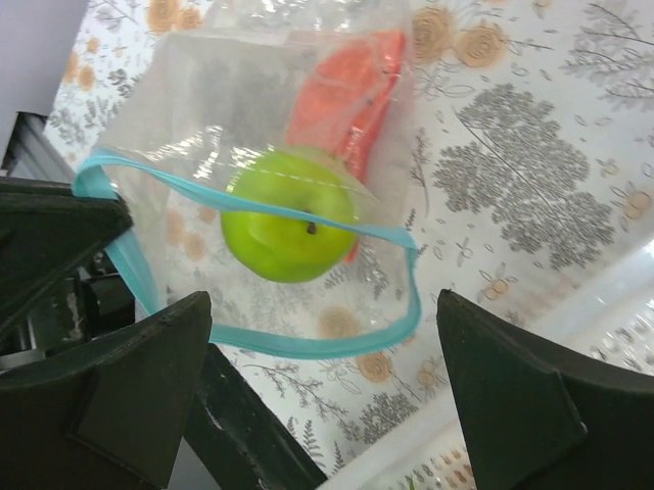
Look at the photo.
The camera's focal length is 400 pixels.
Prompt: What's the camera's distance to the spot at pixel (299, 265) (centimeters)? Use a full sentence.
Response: The camera depth at the spot at pixel (299, 265) is 21.6 cm.

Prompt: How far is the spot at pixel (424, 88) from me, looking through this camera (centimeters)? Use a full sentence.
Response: The distance between the lens and the spot at pixel (424, 88) is 29.1 cm.

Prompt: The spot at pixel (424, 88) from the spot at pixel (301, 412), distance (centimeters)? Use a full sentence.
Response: A straight line from the spot at pixel (424, 88) to the spot at pixel (301, 412) would be 29.2 cm long.

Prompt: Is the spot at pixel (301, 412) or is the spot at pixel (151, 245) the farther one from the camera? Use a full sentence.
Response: Of the spot at pixel (301, 412) and the spot at pixel (151, 245), the more distant from the viewpoint is the spot at pixel (301, 412).

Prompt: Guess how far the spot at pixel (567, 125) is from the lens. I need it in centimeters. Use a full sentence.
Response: By my estimate, the spot at pixel (567, 125) is 25.2 cm from the camera.

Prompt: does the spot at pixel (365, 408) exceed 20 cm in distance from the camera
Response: Yep

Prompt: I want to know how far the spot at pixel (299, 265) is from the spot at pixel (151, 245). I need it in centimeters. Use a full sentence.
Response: distance from the spot at pixel (299, 265) to the spot at pixel (151, 245) is roughly 7.9 cm

